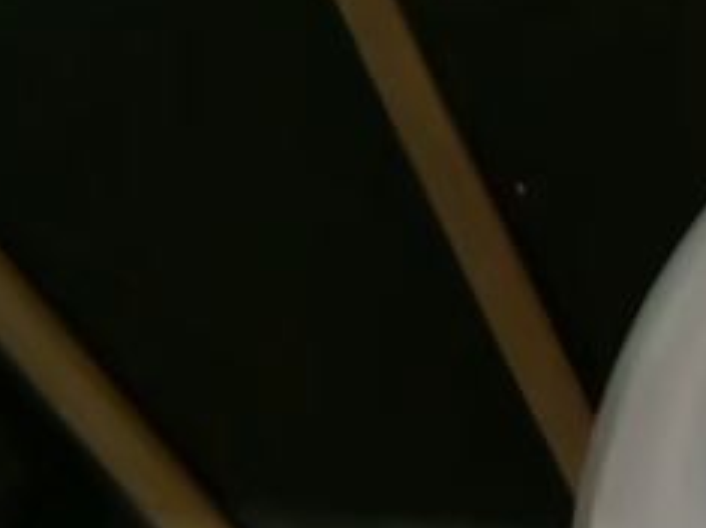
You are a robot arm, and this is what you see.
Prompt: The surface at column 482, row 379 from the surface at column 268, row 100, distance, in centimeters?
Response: It's about 4.8 cm.

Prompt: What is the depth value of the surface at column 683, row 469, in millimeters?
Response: Estimated at 123 mm.

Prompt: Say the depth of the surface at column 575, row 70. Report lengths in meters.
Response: 0.126 m.

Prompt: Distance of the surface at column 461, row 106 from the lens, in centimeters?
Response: Close to 13.1 cm.

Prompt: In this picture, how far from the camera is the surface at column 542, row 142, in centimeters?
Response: It's roughly 12.8 cm from the lens.

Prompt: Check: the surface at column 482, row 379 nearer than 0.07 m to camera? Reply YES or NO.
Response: NO.

